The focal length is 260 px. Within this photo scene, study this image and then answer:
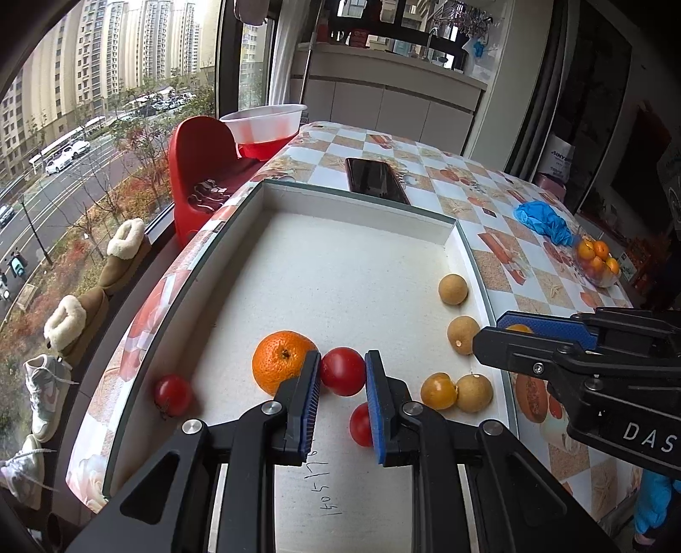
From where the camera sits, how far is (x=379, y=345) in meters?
0.177

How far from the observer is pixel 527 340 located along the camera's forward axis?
8.9 cm

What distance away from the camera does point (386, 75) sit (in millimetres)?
1123

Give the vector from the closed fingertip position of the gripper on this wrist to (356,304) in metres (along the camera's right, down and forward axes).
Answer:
(0.010, -0.024, 0.067)

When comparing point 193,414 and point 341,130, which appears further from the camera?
point 341,130

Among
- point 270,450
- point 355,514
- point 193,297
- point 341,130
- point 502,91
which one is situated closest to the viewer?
point 270,450

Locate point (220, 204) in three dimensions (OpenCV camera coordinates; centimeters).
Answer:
(-36.9, -25.9, 69.8)

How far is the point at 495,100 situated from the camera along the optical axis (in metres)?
1.015

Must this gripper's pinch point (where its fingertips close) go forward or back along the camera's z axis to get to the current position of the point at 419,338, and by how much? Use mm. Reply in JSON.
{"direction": "forward", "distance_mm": 55}

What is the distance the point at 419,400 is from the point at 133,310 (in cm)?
87.6

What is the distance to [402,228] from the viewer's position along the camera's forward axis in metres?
0.269

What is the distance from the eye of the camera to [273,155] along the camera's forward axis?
0.988 metres

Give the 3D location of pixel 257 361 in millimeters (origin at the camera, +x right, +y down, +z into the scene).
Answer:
(-44, 36, 127)

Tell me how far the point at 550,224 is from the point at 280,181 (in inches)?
17.69

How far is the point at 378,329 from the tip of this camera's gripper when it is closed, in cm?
6.1

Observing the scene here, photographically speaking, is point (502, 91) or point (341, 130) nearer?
point (341, 130)

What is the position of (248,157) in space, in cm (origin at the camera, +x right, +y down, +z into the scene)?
(-41.2, -57.9, 97.8)

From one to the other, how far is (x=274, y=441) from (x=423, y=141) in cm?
174.6

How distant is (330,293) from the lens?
0.659 feet

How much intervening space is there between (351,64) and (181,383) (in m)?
1.670

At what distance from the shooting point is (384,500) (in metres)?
0.108

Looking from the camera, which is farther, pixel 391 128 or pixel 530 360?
pixel 391 128

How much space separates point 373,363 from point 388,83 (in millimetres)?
1643

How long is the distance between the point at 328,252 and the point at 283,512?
0.666ft

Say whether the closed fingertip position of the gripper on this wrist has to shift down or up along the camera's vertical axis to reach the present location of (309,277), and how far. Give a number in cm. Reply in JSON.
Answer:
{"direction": "up", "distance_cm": 4.6}

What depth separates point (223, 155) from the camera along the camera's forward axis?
813mm

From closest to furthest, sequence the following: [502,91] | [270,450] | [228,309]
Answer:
[270,450], [228,309], [502,91]
